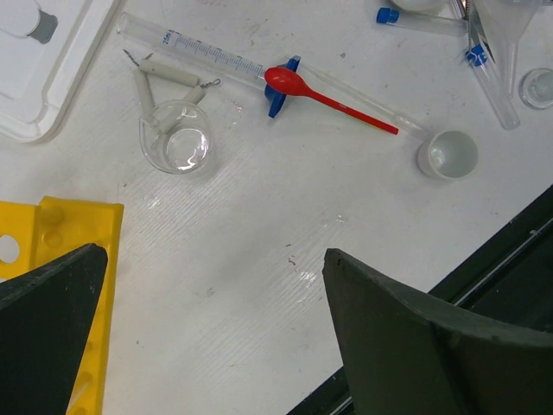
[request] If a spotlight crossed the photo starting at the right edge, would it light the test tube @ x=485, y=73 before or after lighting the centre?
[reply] before
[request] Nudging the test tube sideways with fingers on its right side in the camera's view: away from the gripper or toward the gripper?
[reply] toward the gripper
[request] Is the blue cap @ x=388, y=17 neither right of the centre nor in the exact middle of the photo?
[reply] no
